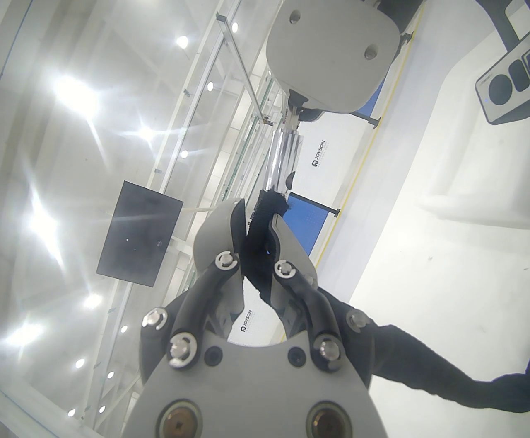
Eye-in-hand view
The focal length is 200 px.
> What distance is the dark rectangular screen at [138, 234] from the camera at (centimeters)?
Approximately 306.3 cm.
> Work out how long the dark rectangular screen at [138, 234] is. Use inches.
Approximately 58.5 in.
